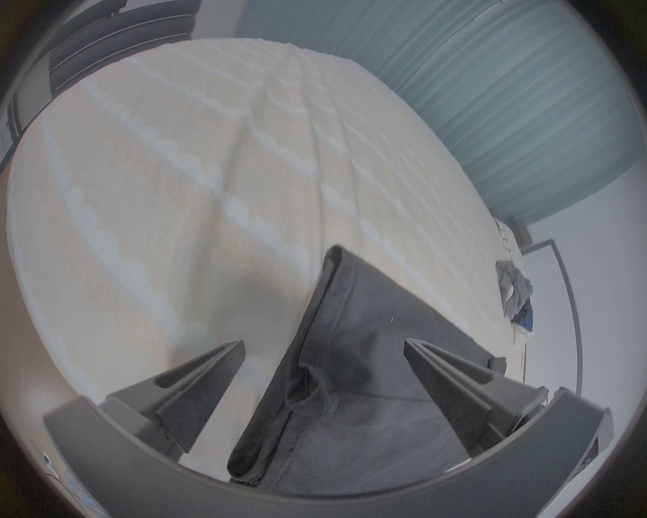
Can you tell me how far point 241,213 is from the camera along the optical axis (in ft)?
0.364

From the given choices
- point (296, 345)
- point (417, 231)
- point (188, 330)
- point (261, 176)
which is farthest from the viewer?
point (417, 231)

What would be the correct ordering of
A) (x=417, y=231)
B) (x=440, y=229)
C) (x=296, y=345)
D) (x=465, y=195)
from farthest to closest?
(x=465, y=195)
(x=440, y=229)
(x=417, y=231)
(x=296, y=345)

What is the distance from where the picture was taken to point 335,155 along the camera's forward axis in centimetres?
18.0

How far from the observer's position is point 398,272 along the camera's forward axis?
174 millimetres

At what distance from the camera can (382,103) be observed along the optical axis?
414 millimetres

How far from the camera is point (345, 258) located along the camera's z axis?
0.430 ft

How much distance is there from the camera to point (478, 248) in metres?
0.395

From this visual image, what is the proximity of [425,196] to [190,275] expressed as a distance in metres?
0.351

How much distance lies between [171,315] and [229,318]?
0.108 ft

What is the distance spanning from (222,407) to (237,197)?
5.24 inches

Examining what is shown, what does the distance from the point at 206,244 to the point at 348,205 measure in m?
0.126

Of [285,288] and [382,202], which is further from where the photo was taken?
[382,202]

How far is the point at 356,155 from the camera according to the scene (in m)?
0.206

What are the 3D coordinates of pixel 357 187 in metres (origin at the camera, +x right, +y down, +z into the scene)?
(0.038, -0.080, 0.182)

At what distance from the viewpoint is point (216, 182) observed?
0.103 metres

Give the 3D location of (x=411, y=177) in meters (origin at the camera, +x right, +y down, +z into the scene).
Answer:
(0.158, -0.148, 0.275)

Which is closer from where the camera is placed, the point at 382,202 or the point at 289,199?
the point at 289,199

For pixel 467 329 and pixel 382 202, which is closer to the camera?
pixel 382 202

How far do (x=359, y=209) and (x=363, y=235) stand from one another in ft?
0.094

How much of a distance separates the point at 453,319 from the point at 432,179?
0.314 m

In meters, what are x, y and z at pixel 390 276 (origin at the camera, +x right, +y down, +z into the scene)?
(0.066, 0.017, 0.166)

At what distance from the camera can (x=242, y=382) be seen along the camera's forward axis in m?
0.082
